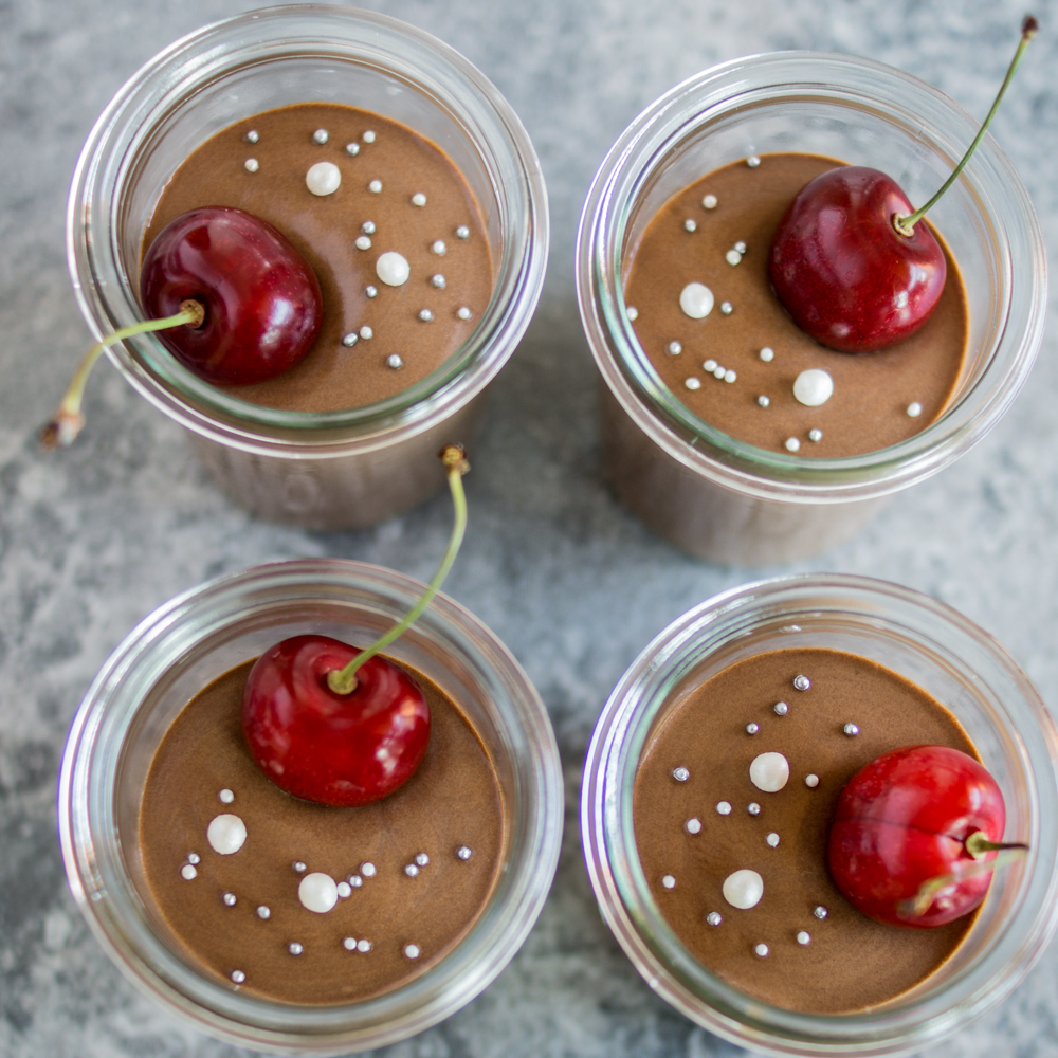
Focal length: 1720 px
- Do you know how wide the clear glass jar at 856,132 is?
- Something like 6.9 cm.
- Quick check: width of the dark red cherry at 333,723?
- It's about 2.6 cm across.
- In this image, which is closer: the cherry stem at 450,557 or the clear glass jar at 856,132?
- The cherry stem is the nearer one.
